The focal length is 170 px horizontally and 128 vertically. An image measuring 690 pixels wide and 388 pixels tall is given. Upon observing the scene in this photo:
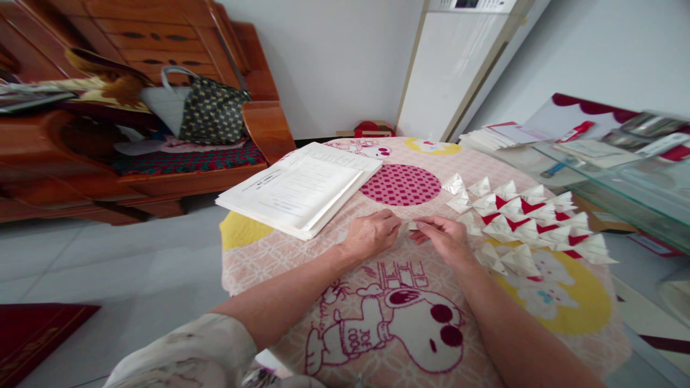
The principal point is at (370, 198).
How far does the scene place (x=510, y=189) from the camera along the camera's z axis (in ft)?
1.520

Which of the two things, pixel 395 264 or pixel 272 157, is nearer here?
pixel 395 264

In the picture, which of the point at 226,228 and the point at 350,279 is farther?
the point at 226,228

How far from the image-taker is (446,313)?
26.5 cm

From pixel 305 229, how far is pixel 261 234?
3.57 inches

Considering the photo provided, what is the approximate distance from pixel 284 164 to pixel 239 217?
0.735 feet

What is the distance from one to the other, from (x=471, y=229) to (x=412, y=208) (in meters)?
0.141

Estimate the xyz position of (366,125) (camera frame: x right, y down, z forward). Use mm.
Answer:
(-32, -742, 1297)

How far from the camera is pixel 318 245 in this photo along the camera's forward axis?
1.073 ft

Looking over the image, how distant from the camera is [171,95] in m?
0.704

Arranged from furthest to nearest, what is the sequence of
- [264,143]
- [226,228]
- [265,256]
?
[264,143]
[226,228]
[265,256]

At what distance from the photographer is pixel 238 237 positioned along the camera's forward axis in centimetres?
33.1

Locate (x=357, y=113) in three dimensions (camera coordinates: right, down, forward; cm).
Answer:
(-9.8, -82.9, 123.8)

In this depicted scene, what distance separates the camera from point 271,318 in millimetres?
205

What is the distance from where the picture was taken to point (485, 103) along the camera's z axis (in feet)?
3.747

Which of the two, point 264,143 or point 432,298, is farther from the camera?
point 264,143

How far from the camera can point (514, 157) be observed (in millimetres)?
920

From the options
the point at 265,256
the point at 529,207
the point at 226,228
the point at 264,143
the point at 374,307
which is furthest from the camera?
the point at 264,143

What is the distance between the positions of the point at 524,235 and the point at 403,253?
0.278 meters

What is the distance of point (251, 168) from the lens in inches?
29.43

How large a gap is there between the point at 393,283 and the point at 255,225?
308 mm

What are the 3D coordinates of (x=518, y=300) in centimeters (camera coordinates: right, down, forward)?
(24.8, 22.5, 28.3)

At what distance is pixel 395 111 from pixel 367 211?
1255 mm
